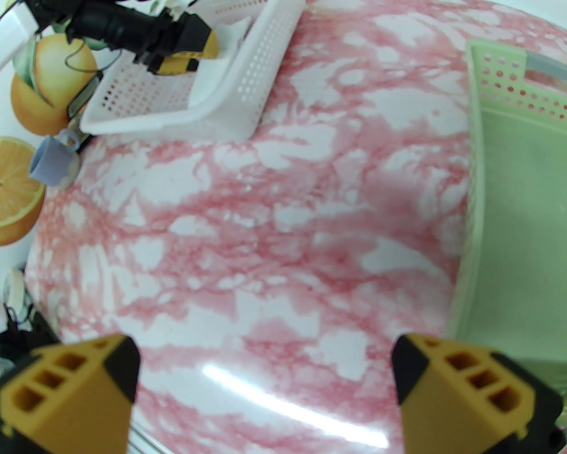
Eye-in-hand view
<question>Which one is deeper in the image, the spot at x=276, y=15 or the spot at x=432, y=310?</question>
<answer>The spot at x=276, y=15.</answer>
<question>The spot at x=163, y=42 to the spot at x=479, y=194, how far? (Unit: m)</question>
<answer>Approximately 0.340 m.</answer>
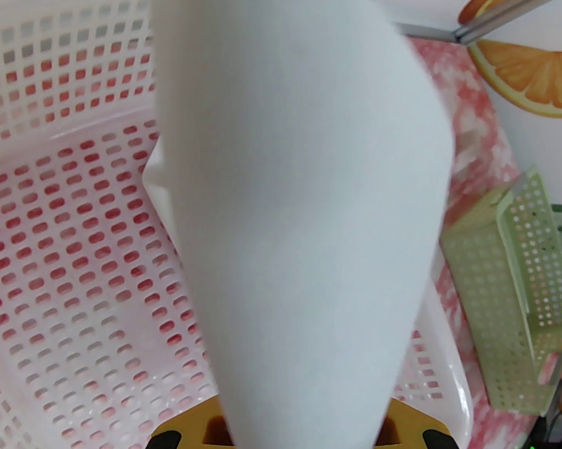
<question>Which one is deeper in the image, the spot at x=412, y=411 or the spot at x=23, y=222?</question>
<answer>The spot at x=23, y=222.</answer>
<question>The spot at x=88, y=2 to the spot at x=23, y=222, how far? (Unit: m)</question>
<answer>Approximately 0.128 m.</answer>
